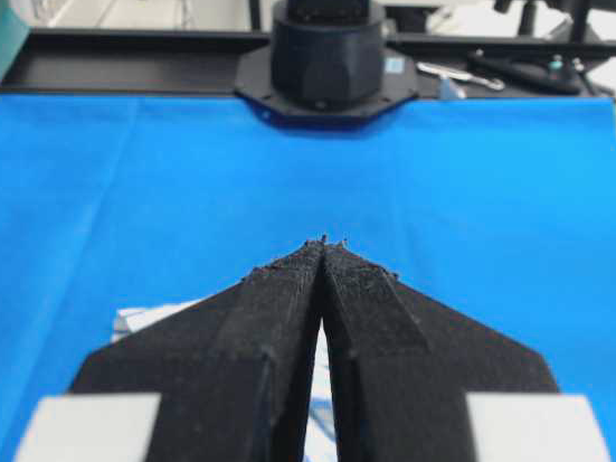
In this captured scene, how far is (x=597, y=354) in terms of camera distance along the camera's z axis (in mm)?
97

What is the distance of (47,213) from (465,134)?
1.372 ft

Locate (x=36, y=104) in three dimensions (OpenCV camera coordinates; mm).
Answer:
(-298, -139, 782)

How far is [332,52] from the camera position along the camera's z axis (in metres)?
0.731

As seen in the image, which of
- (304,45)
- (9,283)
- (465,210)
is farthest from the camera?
(304,45)

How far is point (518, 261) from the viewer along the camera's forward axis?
1.873ft

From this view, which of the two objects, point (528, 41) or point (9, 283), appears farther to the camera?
point (528, 41)

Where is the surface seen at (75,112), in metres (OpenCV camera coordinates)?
(-0.251, -0.128, 0.770)

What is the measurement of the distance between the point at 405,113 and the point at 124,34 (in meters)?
0.400

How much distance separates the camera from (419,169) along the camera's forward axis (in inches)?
27.05

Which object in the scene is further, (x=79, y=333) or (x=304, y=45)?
(x=304, y=45)

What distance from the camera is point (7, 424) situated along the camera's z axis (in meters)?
0.092

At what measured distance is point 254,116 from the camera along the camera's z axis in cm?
76.6

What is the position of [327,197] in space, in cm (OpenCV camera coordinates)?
(1.7, -3.0, 64.7)

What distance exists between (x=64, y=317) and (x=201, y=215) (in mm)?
516

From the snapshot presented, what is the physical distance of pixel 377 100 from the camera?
2.513 feet

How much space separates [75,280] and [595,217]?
0.441 meters

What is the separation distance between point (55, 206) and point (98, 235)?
0.205 ft

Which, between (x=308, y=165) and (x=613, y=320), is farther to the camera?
(x=308, y=165)

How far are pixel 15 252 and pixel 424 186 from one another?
0.362 meters

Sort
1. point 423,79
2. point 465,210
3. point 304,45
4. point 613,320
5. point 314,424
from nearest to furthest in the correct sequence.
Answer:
point 613,320 → point 314,424 → point 465,210 → point 304,45 → point 423,79

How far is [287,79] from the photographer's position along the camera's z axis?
76.4 centimetres

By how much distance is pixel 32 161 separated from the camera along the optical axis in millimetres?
690
